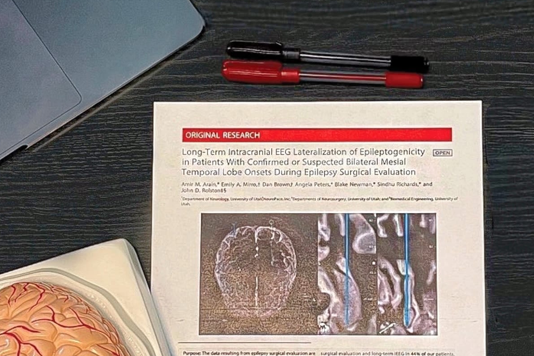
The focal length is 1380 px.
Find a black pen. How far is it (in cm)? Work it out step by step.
Pixel: (326, 57)
Edges: (225, 49), (428, 65)
Size in pixels = √((428 - 225)² + (65 - 49)²) = 204 px
Actual size ≈ 13.8 cm
Depth = focal length × actual size / size in pixels = 1380 × 13.8 / 204 = 93.4 cm
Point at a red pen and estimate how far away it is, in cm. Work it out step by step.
Pixel: (313, 74)
Edges: (220, 69), (423, 80)
Size in pixels = √((423 - 220)² + (80 - 69)²) = 203 px
Actual size ≈ 13.8 cm
Depth = focal length × actual size / size in pixels = 1380 × 13.8 / 203 = 93.8 cm
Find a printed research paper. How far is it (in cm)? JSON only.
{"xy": [329, 303], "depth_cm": 93.0}
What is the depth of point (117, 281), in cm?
92.4
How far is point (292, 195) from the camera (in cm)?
93.8
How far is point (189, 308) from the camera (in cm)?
93.2
